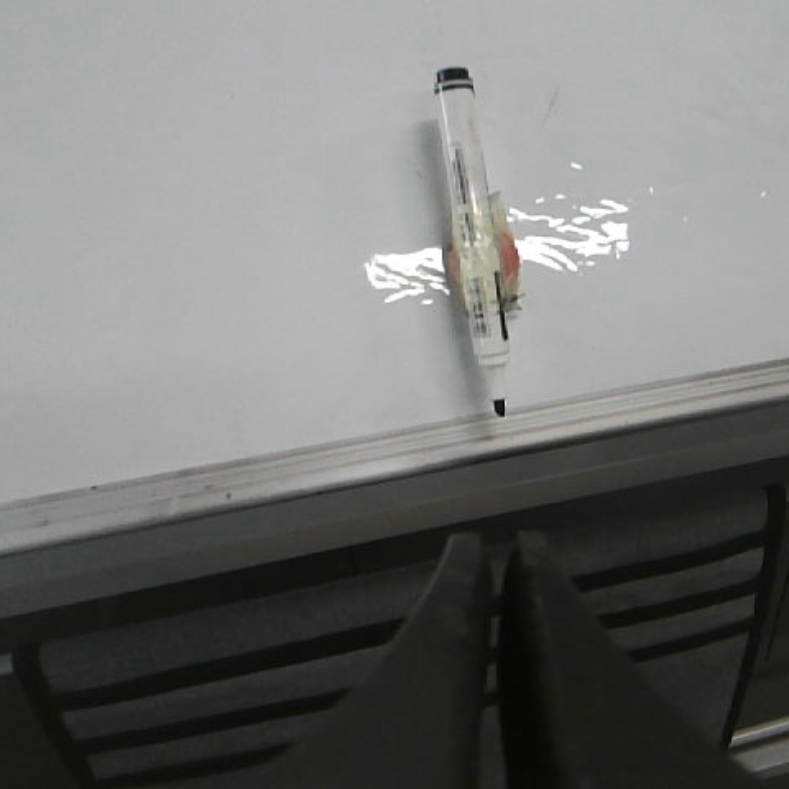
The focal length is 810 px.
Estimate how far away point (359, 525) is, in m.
0.359
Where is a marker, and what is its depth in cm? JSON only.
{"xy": [475, 247], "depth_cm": 31.2}
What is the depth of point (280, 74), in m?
0.317
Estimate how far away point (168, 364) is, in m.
0.312
